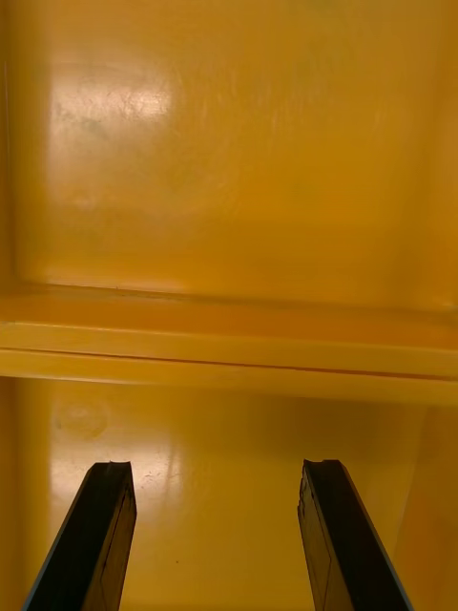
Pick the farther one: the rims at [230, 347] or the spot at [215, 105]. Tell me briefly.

The spot at [215, 105].

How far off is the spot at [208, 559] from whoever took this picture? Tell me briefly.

Roughly 30.0 centimeters from the viewpoint.

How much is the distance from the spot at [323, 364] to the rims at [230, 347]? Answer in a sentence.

I get 5.0 centimeters.

